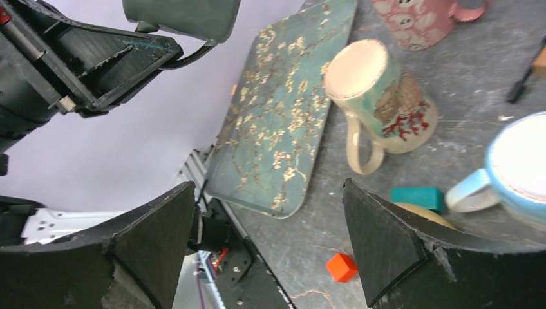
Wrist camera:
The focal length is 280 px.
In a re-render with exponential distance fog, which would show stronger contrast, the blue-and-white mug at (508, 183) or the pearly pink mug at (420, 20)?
the blue-and-white mug
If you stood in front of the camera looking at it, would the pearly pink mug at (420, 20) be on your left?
yes
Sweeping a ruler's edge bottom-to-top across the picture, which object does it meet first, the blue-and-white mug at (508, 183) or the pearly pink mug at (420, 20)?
the blue-and-white mug
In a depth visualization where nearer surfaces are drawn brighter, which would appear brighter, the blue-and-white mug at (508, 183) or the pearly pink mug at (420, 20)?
the blue-and-white mug
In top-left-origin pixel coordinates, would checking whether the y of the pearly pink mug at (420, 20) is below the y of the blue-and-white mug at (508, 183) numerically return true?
yes
